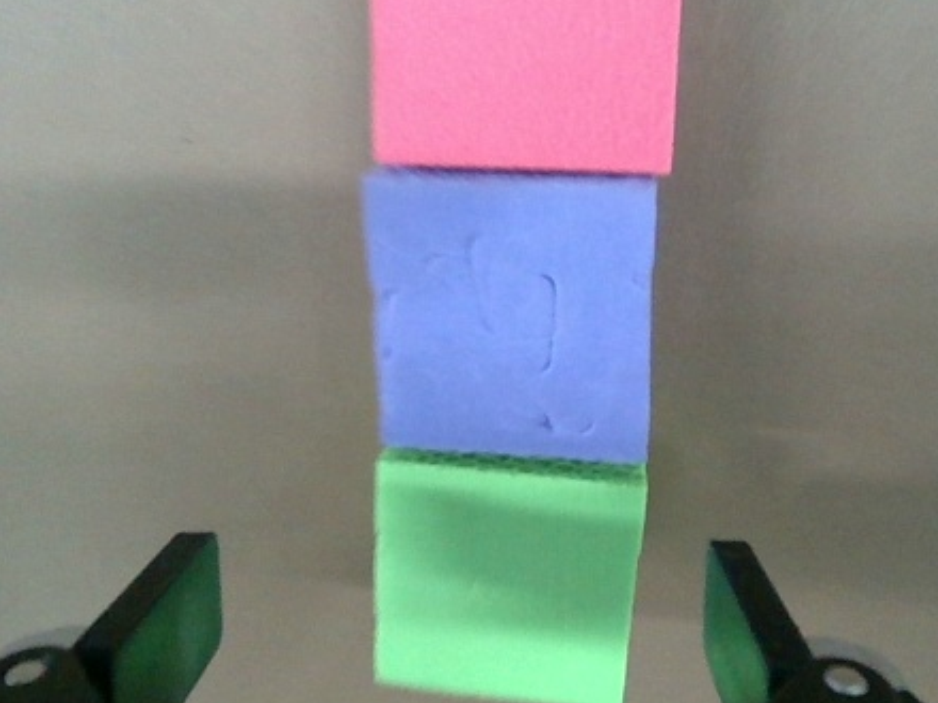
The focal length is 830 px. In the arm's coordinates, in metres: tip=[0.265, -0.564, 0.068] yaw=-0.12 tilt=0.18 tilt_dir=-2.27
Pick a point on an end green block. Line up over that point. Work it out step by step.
End green block: at (508, 582)
Spot straight below the gripper: (474, 542)
Error right in the picture ≈ 0.007 m
Error up in the picture ≈ -0.009 m
Picture right, in the arm's axes = (cos(yaw), sin(yaw)) = (cos(-0.12), sin(-0.12)) = (0.993, -0.120)
Picture up, in the arm's axes = (-sin(yaw), cos(yaw)) = (0.120, 0.993)
Move = error right × picture right + error up × picture up = 0.007 × (0.993, -0.120) + (-0.009) × (0.120, 0.993) = (0.006, -0.010) m
Goal = tip + move = (0.265, -0.564) + (0.006, -0.010) = (0.271, -0.574) m
Distance to move = √(0.006² + (-0.010)²) = 0.012 m
Lined up before moving (within 0.02 m)? 0.012 < 0.02, so yes
